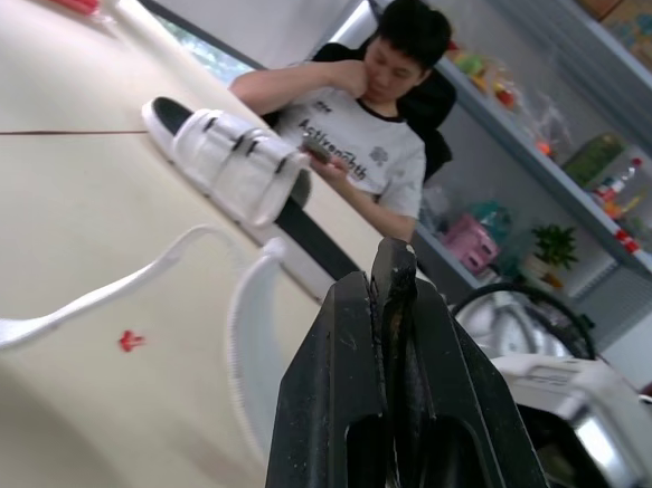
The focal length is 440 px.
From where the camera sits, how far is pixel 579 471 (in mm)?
145

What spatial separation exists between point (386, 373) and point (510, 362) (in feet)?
0.42

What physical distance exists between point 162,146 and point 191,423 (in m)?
0.25

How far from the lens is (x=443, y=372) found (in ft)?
0.21

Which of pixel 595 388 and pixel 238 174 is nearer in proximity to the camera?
pixel 595 388

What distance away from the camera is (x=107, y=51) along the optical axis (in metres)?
0.46

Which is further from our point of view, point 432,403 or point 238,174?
point 238,174

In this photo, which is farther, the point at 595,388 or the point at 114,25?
the point at 114,25

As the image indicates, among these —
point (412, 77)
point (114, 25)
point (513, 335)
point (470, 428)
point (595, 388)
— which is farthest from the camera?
point (412, 77)

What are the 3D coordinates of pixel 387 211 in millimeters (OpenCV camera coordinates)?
(157, -82, 1115)

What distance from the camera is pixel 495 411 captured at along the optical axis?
6.1cm

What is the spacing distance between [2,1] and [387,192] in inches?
34.73

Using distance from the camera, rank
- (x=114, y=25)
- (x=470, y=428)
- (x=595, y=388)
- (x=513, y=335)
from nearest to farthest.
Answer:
1. (x=470, y=428)
2. (x=595, y=388)
3. (x=513, y=335)
4. (x=114, y=25)

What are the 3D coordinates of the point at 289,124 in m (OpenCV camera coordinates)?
(-0.090, -0.295, 1.094)

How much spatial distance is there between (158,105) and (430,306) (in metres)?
0.38

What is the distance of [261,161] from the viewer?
0.37 m

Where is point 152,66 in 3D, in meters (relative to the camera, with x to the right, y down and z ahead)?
(-0.208, -0.214, 0.532)

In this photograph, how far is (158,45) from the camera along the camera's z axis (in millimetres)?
610

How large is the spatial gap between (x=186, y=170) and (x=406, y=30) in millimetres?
803

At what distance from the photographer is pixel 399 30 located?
0.99m

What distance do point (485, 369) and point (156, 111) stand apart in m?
0.39

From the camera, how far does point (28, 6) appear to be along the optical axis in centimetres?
40.9

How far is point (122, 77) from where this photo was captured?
1.440ft
